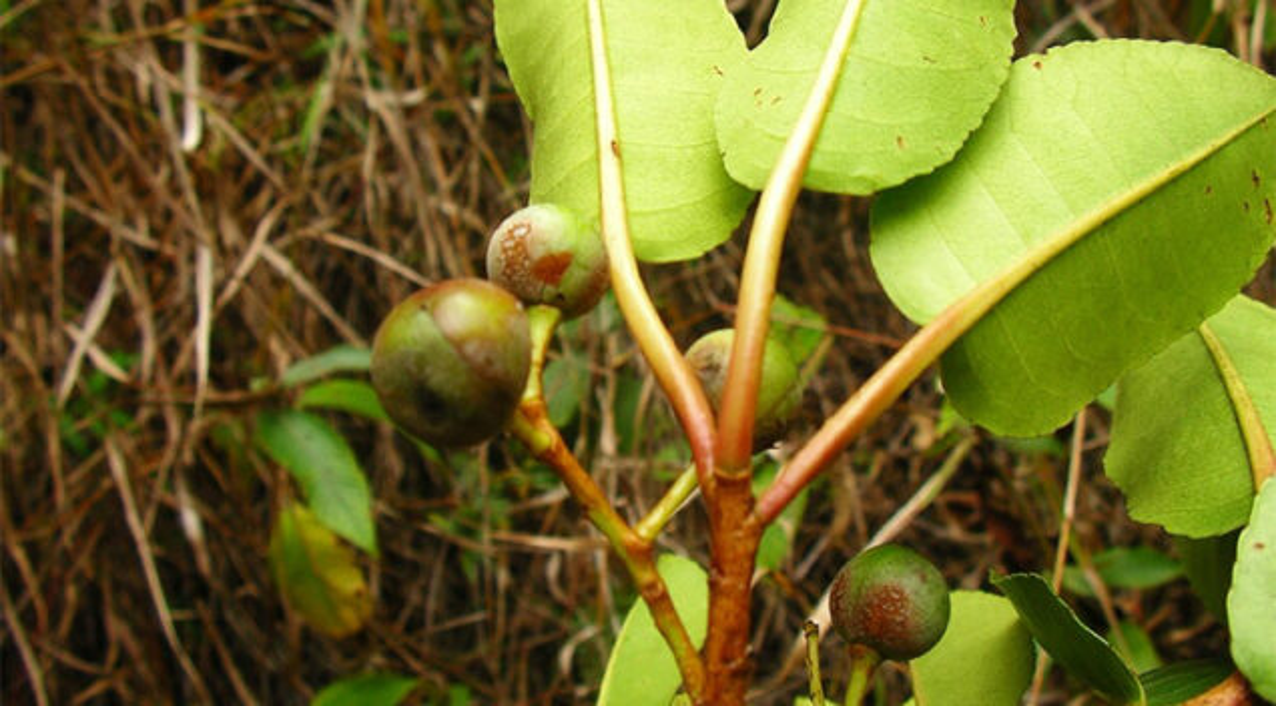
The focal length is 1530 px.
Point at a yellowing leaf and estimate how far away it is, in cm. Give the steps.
Position in the image: (317, 574)
Endpoints: (281, 512), (352, 632)
Size in the image = sqrt((352 - 281)^2 + (632 - 512)^2) = 139 px
True size ≈ 2.5 cm
Distance = focal length * true size / size in the image = 1530 * 2.5 / 139 = 27.5 cm
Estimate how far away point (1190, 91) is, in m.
0.129
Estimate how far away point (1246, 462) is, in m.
0.128
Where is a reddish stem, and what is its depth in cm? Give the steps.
Position in the image: (616, 536)
Endpoints: (524, 400), (701, 700)
Size in the image = sqrt((701 - 524)^2 + (700 - 400)^2) = 348 px
True size ≈ 2.5 cm
Distance = focal length * true size / size in the image = 1530 * 2.5 / 348 = 11.0 cm
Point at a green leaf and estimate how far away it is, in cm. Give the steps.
Position in the image: (322, 472)
Endpoints: (273, 412), (376, 554)
Size in the image = sqrt((376 - 273)^2 + (554 - 412)^2) = 175 px
True size ≈ 3.0 cm
Distance = focal length * true size / size in the image = 1530 * 3.0 / 175 = 26.2 cm
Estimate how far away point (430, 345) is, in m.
0.104
